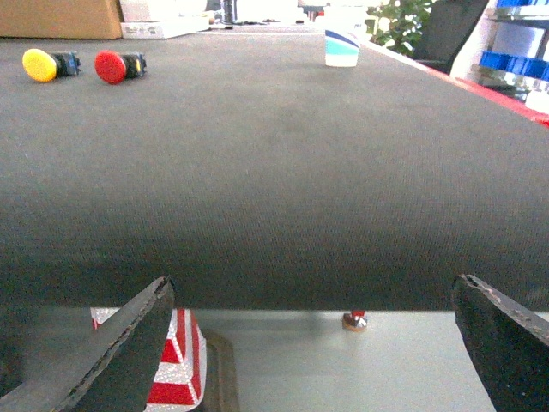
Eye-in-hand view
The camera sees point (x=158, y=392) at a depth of 739 millimetres.
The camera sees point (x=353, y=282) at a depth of 208 millimetres.
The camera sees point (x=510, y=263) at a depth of 205 millimetres.
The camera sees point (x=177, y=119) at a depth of 322 millimetres.
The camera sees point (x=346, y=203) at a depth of 203 millimetres.
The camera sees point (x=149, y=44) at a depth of 942 millimetres.
